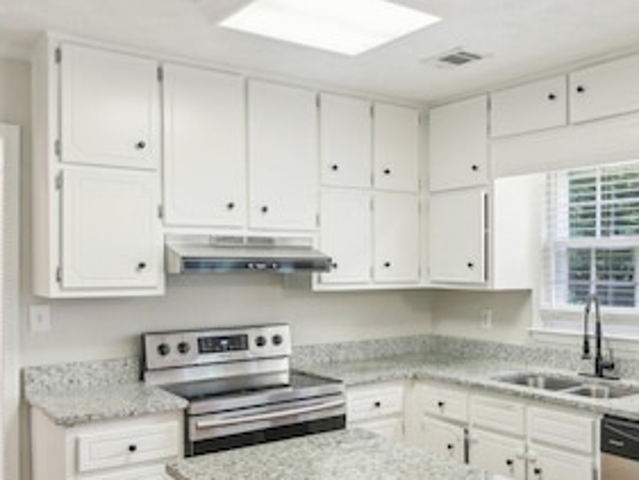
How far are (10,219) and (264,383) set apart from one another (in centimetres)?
134

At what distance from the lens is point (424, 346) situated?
4436mm

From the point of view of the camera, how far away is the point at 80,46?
3199mm

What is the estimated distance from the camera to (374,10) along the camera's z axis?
2.37 m

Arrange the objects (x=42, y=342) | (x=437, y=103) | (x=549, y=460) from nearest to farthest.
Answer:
(x=549, y=460)
(x=42, y=342)
(x=437, y=103)

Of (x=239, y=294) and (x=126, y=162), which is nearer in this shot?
(x=126, y=162)

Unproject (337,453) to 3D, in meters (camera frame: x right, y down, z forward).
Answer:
(0.06, 0.62, 2.03)

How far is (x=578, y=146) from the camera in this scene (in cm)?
317

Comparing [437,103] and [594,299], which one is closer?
[594,299]

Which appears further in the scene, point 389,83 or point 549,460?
point 389,83

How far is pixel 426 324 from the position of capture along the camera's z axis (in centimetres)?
450

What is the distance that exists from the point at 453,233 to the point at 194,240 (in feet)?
4.66

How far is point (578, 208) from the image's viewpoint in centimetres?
364

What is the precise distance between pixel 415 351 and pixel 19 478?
2.21m

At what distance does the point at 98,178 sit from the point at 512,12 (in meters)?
1.87

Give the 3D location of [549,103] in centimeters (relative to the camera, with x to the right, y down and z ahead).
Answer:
(114, -67, 334)

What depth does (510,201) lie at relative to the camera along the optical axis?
12.3 ft

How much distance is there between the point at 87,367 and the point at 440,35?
2.19 metres

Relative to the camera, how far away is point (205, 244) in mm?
3463

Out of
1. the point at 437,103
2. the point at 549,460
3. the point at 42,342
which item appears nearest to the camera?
the point at 549,460

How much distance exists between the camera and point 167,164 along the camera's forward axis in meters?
3.39

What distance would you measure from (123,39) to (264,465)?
2.03m

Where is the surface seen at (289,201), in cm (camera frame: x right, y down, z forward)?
(-13, -20, 372)
